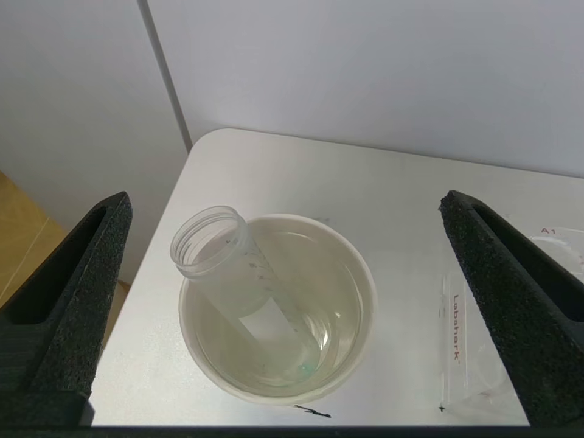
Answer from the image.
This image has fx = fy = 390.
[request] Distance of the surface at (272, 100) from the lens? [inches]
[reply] 12.0
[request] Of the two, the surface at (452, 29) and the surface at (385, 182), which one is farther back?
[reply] surface at (385, 182)
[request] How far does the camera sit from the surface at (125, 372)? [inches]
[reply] 9.2
